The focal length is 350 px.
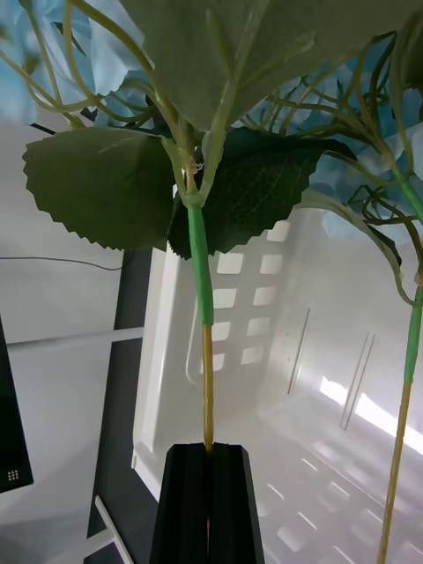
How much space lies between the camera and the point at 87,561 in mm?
2768

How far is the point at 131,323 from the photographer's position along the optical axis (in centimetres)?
204.8

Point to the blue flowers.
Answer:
(205, 291)

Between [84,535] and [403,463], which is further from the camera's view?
[84,535]

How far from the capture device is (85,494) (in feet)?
8.71

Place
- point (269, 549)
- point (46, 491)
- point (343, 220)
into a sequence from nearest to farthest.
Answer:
point (269, 549) → point (343, 220) → point (46, 491)

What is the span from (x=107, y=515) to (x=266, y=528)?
2.91 metres

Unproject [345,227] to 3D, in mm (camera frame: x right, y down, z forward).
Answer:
(93, -37, 236)

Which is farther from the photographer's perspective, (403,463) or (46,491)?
(46,491)

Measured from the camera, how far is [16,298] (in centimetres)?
170.1

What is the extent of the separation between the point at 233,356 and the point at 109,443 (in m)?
2.56

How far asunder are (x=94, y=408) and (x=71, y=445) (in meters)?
0.31

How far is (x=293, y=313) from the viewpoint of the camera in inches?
11.00

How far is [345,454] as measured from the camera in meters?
0.25

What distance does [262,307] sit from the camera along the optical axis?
0.28 m

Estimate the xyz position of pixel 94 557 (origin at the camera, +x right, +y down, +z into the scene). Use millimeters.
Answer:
(-920, 2207, 2735)

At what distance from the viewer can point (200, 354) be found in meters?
0.25

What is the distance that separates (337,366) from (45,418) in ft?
7.81
